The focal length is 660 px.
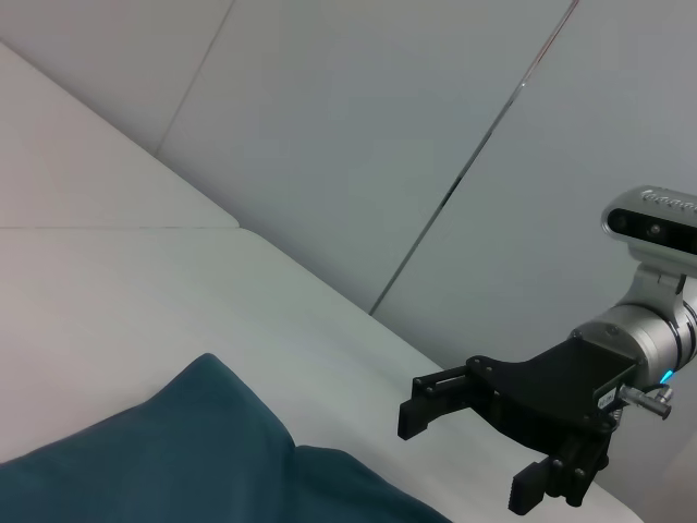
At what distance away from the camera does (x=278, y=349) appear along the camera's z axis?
0.585 meters

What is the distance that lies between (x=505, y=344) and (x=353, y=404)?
1.055 feet

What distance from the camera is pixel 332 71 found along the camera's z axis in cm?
86.2

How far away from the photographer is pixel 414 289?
856 mm

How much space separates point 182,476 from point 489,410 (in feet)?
0.547

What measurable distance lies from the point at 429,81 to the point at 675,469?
0.543 metres

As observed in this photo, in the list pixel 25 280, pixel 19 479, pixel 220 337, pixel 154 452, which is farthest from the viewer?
pixel 220 337

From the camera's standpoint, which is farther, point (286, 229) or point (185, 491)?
point (286, 229)

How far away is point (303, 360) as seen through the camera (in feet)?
1.954

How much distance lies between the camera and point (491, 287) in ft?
2.706

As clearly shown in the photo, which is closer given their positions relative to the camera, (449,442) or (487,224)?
(449,442)

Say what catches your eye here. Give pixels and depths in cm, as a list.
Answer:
- shirt [164, 463]: 35.3 cm

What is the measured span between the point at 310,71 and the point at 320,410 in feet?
1.658

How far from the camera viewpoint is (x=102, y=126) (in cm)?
91.4

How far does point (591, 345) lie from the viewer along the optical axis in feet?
1.324

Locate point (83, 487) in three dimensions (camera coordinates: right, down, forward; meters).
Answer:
(-0.120, 0.103, 0.312)

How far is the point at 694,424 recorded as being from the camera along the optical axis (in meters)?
0.764

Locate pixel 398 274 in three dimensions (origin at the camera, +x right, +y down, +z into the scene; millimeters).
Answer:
(74, 10, 861)
